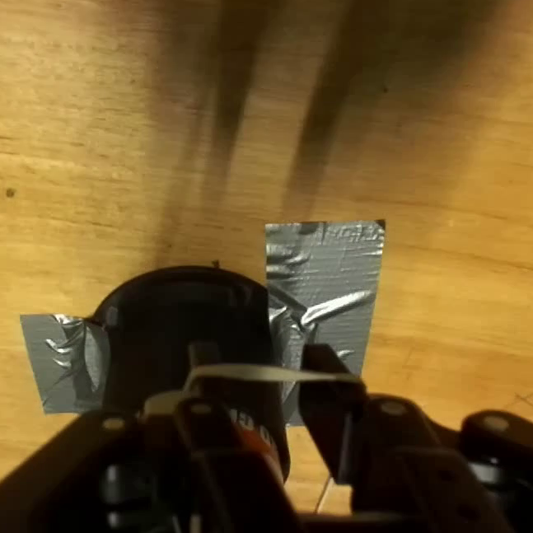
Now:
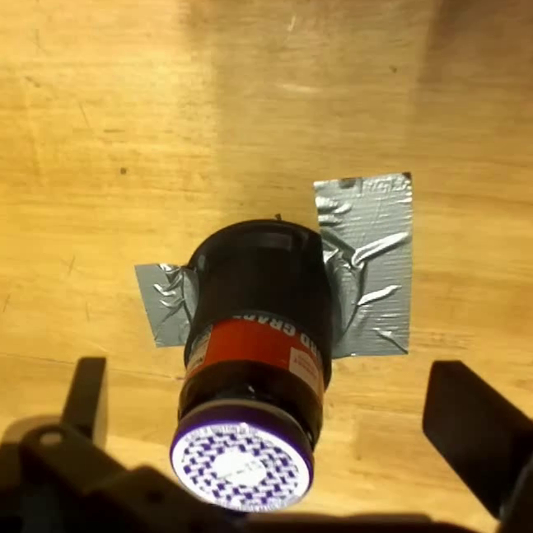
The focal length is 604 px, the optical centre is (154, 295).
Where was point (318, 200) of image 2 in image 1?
[269, 247]
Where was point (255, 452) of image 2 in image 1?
out of view
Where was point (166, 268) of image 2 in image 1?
[64, 320]
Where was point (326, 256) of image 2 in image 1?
[272, 314]
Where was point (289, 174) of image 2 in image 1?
[235, 211]
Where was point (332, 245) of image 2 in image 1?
[280, 302]
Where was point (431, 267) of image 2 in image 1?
[392, 330]
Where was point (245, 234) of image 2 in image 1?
[171, 283]
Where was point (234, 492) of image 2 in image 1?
out of view
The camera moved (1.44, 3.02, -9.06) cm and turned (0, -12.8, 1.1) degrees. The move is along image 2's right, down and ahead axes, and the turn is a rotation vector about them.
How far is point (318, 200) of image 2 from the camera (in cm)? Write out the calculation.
Match in image 1: (269, 247)
Lens distortion: small
With the camera's turn undone = (269, 247) rotated by (0, 12.8, -1.1) degrees = (417, 240)
Parallax in x = 417 - 318 = 99 px
Pixels from centre = 417 - 154 = 263 px
Depth = (focal length · move right - pixels from centre · move ahead) / parallax = (604 · 1.44 - 263 · (-9.06)) / 99 = (869.76 - (-2382.78)) / 99 = 3252.54 / 99 = 32.9 cm
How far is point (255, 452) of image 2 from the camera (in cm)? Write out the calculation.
Match in image 1: out of view, so can't triangulate
Depth ≈ 27.2 cm
